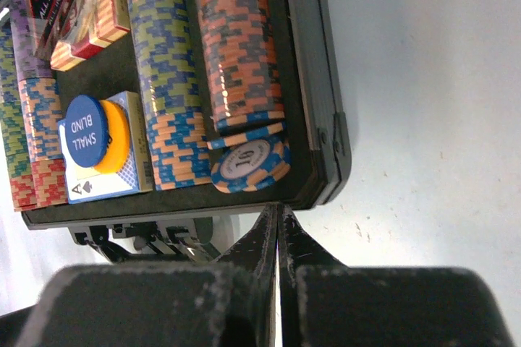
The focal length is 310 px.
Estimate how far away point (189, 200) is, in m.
0.184
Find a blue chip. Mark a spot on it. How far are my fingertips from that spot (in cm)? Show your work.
Where the fingertips would meet: pixel (277, 210), depth ≈ 14.9 cm
Blue chip: pixel (85, 116), depth ≈ 20.4 cm
Ahead = object depth - fingertip depth = 20.4 - 14.9 = 5.5 cm
Right of the fingertips ≈ -12.7 cm
Down from the fingertips ≈ -5.6 cm
Straight-line distance = sqrt(ahead^2 + right^2 + down^2) = sqrt(5.5^2 + (-12.7)^2 + (-5.6)^2) = 14.9 cm
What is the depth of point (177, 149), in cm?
16.8
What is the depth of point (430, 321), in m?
0.031
